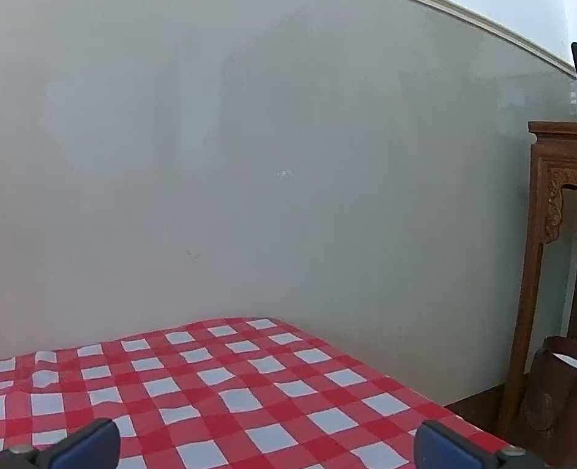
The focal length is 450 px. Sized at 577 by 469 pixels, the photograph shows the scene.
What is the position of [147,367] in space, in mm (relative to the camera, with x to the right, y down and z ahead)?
(-145, 134, 440)

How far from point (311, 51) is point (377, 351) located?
49.0cm

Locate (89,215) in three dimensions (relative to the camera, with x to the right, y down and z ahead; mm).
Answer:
(-235, -29, 510)

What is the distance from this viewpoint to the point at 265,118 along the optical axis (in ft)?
2.00

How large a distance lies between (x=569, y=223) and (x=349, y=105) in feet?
2.15

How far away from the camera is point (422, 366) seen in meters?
0.80

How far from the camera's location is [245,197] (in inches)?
23.84

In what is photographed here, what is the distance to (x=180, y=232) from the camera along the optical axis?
56.7 cm

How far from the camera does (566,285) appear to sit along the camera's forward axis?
1.00 meters

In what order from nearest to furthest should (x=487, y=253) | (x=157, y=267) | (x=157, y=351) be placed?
(x=157, y=351) → (x=157, y=267) → (x=487, y=253)

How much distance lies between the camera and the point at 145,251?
546 millimetres

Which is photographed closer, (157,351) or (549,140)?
(157,351)

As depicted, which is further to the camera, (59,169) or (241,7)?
(241,7)

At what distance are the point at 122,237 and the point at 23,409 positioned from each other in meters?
0.25

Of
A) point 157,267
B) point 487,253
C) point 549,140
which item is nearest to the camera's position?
point 157,267

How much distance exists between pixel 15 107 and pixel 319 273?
0.47 metres

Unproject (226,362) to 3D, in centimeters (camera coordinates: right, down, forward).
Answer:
(-6.4, 13.1, 45.5)

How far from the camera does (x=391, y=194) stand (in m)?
0.72

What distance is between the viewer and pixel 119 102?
51.8 cm

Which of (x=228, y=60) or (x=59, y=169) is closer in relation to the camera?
(x=59, y=169)

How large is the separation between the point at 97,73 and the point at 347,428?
479 mm

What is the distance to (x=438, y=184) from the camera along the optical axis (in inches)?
30.55

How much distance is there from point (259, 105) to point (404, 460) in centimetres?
47.7
